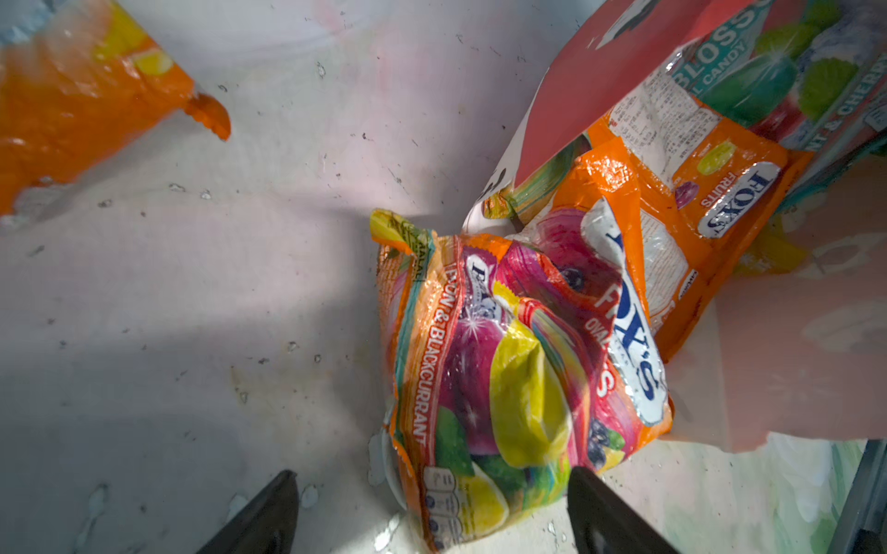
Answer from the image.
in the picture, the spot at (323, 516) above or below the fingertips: below
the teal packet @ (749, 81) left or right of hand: right
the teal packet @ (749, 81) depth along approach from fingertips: 13 centimeters
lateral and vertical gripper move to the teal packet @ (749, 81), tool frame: right 17 centimeters; up 11 centimeters
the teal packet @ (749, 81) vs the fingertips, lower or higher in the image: higher
